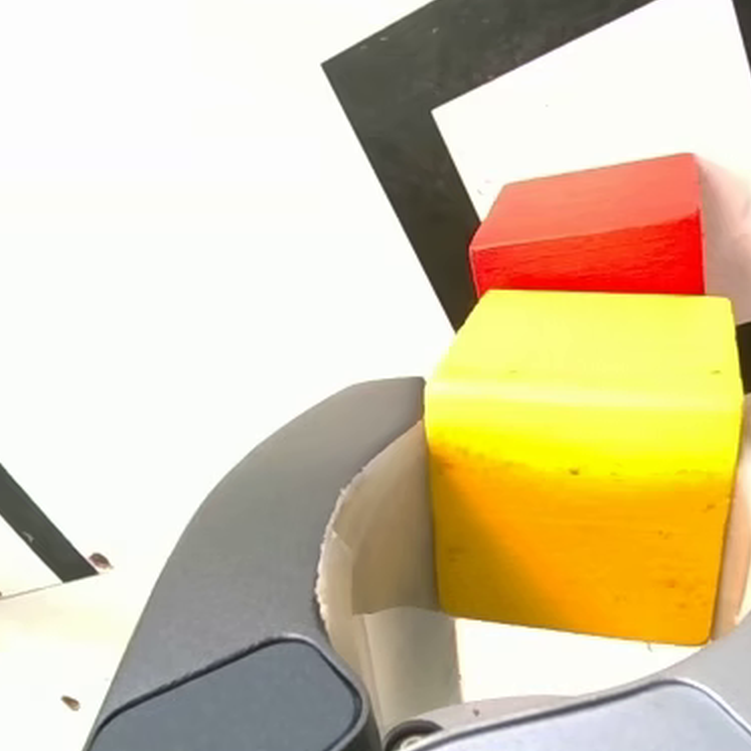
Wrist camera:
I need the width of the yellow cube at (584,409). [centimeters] Roughly 3.7 centimeters.
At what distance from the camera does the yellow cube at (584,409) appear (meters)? Roughly 0.094 meters.
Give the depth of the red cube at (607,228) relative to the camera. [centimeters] Roughly 13.4 centimeters.
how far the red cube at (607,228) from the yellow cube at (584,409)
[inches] Roughly 2.1 inches.
